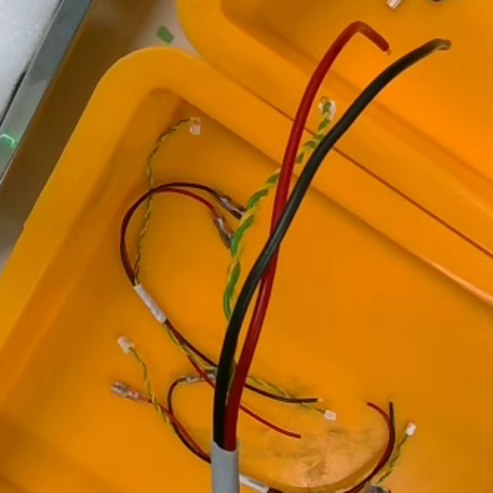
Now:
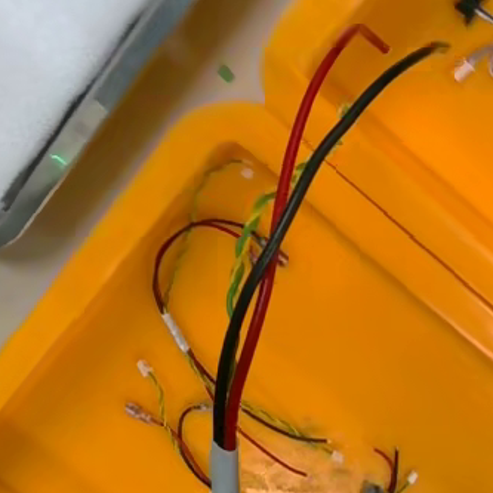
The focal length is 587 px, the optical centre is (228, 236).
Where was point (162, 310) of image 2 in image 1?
[133, 282]
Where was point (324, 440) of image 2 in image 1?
[315, 399]
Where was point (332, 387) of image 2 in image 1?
[314, 342]
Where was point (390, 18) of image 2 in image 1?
out of view
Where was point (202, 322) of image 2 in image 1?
[175, 290]
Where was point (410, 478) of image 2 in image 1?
[409, 430]
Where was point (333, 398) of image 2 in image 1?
[317, 354]
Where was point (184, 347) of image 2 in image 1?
[161, 317]
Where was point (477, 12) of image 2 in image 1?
out of view
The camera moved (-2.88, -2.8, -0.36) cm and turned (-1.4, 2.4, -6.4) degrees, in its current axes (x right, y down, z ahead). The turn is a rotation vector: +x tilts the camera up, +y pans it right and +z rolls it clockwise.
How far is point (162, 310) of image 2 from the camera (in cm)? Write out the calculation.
Match in image 1: (133, 282)
Lens distortion: small
Without the rotation = (133, 282) rotated by (1.4, -2.4, 6.4) degrees = (104, 256)
Disparity in x = 104 - 162 = -58 px
Pixels from centre = 104 - 228 = -124 px
Depth = (focal length * move right - pixels from centre * move ahead) / disparity = (587 * (-2.88) - (-124) * (-0.36)) / (-58) = (-1690.56 - 44.64) / (-58) = -1735.2 / (-58) = 29.9 cm
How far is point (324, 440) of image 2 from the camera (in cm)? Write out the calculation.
Match in image 1: (315, 399)
Lens distortion: small
Without the rotation = (315, 399) rotated by (1.4, -2.4, 6.4) degrees = (272, 390)
Disparity in x = 272 - 324 = -52 px
Pixels from centre = 272 - 228 = 44 px
Depth = (focal length * move right - pixels from centre * move ahead) / disparity = (587 * (-2.88) - 44 * (-0.36)) / (-52) = (-1690.56 - (-15.84)) / (-52) = -1674.72 / (-52) = 32.2 cm
